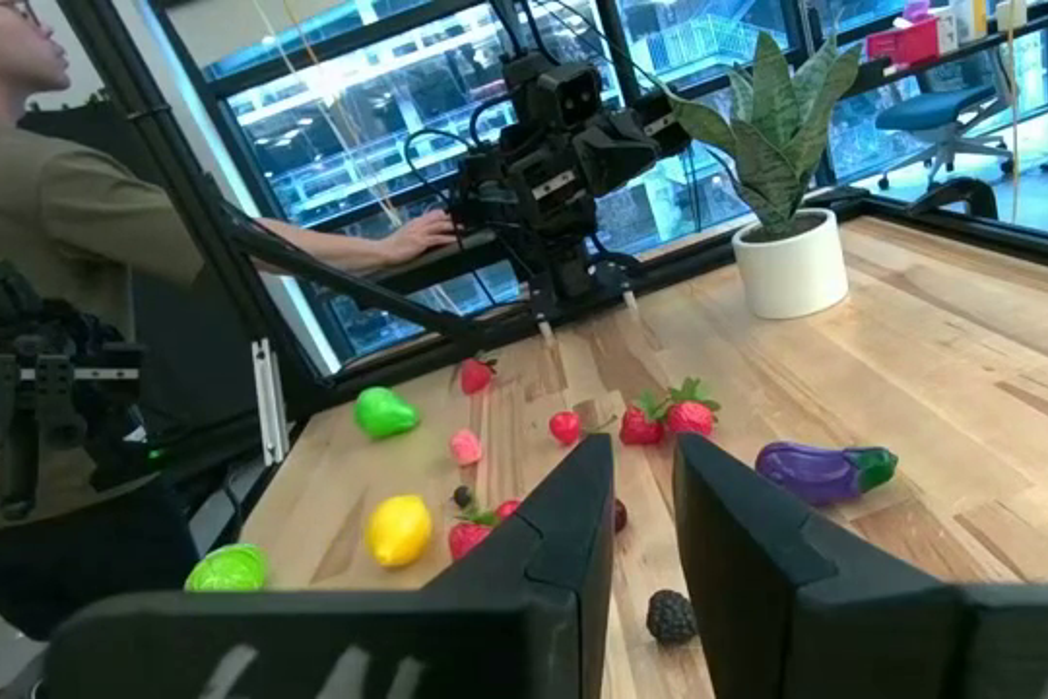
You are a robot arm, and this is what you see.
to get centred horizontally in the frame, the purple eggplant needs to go left.
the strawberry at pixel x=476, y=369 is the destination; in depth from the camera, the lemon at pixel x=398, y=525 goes farther
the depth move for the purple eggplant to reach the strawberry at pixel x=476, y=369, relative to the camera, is farther
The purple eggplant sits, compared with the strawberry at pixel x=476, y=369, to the right in the photo.
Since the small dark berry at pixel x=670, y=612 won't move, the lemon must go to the right in the image to meet it.
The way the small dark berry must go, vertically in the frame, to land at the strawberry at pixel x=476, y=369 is up.
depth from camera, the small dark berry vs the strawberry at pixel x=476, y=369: closer
